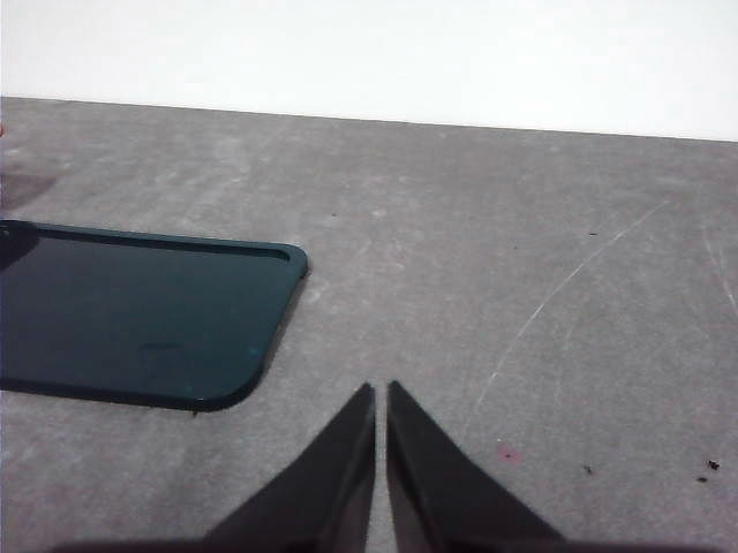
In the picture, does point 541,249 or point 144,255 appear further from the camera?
point 541,249

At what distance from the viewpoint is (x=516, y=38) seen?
2.071 feet

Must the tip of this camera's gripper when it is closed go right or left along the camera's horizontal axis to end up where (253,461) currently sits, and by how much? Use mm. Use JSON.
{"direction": "left", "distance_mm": 60}

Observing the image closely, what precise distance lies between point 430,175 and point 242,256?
0.239 m

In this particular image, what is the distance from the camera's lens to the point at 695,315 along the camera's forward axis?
1.164 feet

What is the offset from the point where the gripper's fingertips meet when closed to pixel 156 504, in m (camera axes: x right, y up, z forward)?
(-0.097, -0.070, 0.103)

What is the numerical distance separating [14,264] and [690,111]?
2.416ft

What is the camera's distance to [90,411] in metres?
0.267

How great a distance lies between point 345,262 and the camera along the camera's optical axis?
0.398 metres

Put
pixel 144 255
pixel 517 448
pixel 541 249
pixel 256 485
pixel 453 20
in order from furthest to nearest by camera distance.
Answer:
pixel 453 20, pixel 541 249, pixel 144 255, pixel 517 448, pixel 256 485

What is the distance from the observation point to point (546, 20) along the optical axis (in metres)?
0.618

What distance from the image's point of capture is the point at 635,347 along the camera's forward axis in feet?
1.065

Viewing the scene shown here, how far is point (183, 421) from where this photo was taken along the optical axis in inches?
10.40

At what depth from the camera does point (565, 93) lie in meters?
0.658

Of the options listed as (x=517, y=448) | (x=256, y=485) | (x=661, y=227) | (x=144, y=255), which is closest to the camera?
(x=256, y=485)

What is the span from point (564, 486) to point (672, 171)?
46.7 centimetres

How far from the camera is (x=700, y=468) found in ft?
0.821

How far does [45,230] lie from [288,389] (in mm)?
267

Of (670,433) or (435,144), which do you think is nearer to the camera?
(670,433)

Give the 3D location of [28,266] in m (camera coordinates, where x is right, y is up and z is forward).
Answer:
(-0.250, 0.006, 0.374)

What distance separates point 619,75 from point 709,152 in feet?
0.469

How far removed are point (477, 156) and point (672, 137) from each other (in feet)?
0.913

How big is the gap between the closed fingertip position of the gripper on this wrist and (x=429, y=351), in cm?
19.4

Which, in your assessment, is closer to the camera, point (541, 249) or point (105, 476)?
point (105, 476)

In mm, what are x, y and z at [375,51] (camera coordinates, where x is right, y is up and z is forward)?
(-3, 281, 654)

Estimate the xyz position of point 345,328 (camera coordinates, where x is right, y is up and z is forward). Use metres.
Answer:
(-0.021, -0.034, 0.330)

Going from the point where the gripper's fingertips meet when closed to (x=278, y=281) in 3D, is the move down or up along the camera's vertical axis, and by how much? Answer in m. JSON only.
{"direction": "up", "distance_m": 0.025}
